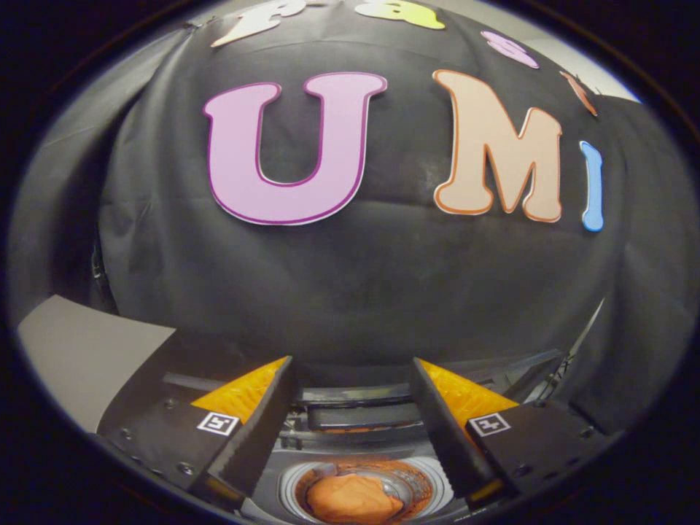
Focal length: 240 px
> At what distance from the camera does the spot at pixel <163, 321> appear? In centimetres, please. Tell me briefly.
The z-distance from the camera to the spot at pixel <163, 321> is 46.3 cm.
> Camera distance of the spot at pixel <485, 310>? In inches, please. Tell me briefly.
The depth of the spot at pixel <485, 310> is 16.2 in.
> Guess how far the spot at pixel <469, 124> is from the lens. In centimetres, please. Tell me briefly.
Relative to the camera, the spot at pixel <469, 124> sits at a depth of 26.6 cm.
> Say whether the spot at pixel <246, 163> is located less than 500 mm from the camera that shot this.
Yes.
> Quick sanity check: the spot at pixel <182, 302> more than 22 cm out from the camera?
Yes.
